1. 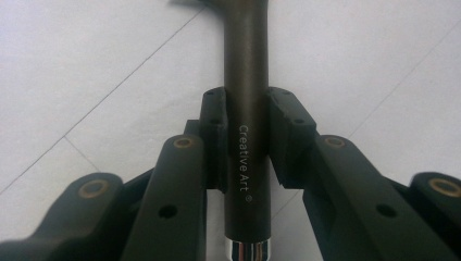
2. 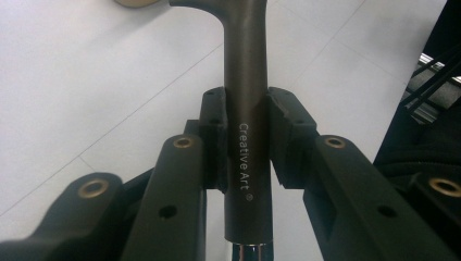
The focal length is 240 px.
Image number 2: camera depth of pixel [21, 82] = 20.6 cm
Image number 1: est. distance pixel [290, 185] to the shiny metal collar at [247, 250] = 3.0 cm
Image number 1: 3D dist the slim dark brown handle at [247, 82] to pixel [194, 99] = 3.0 cm
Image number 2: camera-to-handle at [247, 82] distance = 9.3 cm
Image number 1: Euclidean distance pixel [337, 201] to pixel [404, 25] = 10.7 cm
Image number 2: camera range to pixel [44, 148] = 18.4 cm
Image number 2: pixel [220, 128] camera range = 8.2 cm
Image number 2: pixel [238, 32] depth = 9.5 cm
